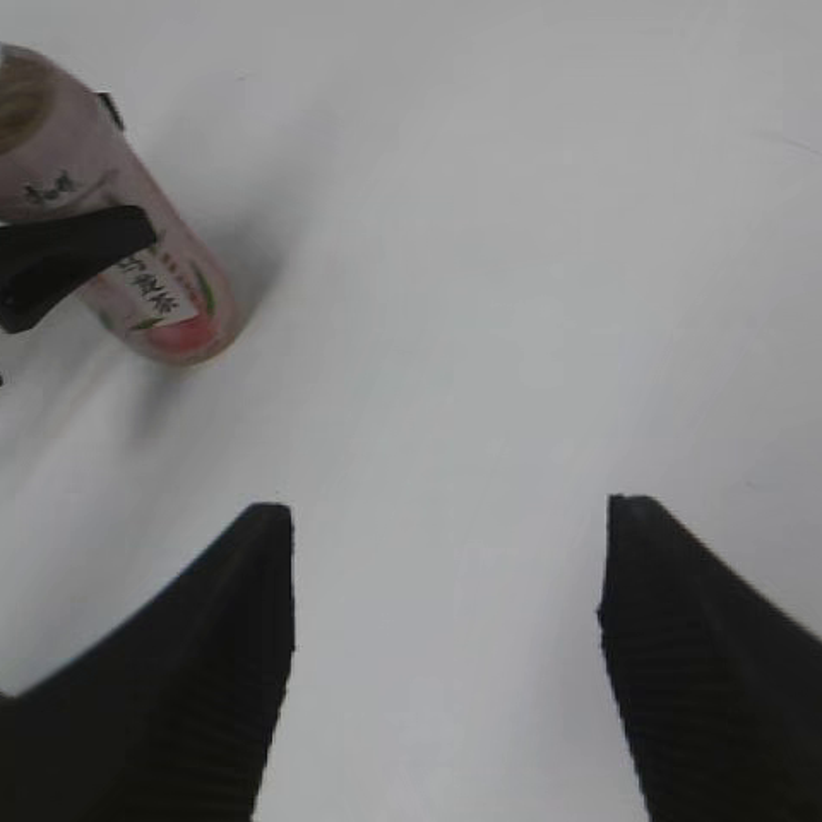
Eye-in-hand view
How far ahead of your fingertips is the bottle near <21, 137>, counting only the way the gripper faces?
20.2 cm
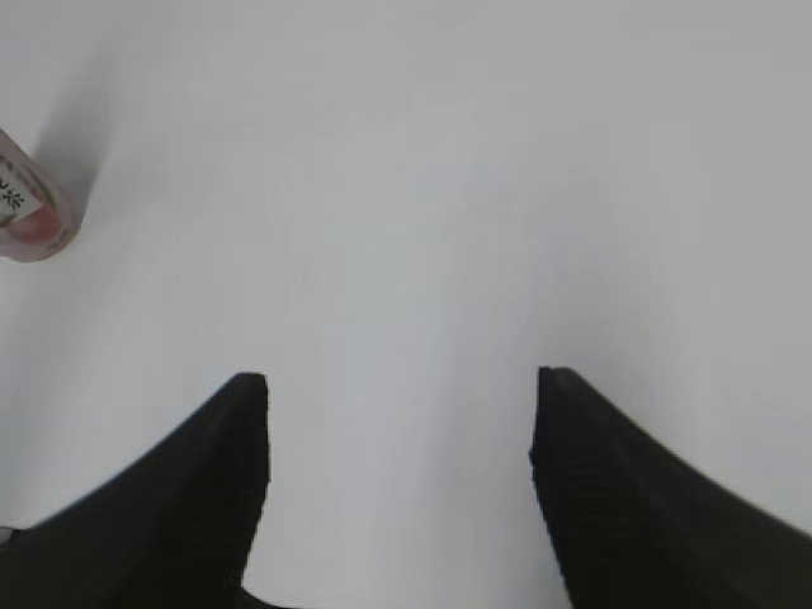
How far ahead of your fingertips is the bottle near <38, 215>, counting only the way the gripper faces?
32.2 cm
